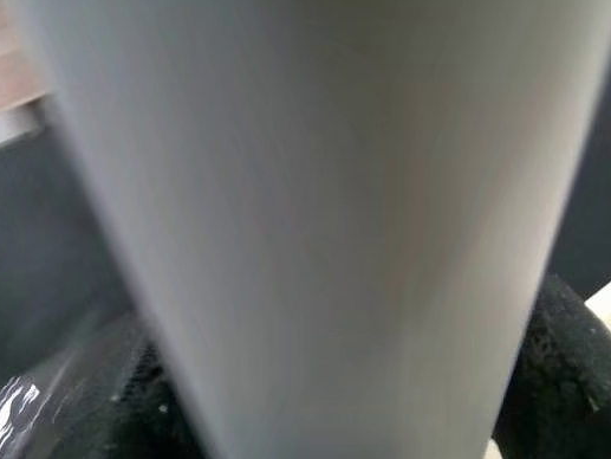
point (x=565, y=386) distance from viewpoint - 61 mm
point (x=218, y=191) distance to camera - 51 mm
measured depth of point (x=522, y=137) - 49 mm
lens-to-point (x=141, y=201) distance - 56 mm
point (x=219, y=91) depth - 46 mm
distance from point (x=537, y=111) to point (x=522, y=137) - 3 mm
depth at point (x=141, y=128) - 50 mm
